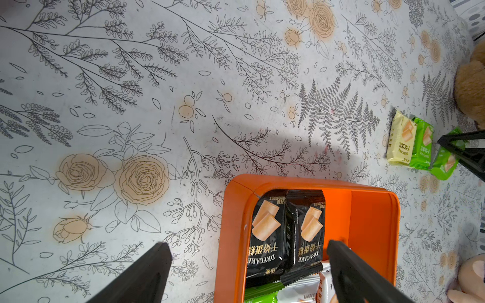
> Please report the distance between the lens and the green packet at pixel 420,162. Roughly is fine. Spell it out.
twenty-eight centimetres
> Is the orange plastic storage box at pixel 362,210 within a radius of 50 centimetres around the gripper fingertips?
yes
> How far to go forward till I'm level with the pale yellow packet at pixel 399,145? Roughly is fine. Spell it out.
eighteen centimetres
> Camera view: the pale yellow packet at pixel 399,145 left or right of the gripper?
right
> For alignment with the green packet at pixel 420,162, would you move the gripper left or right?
right
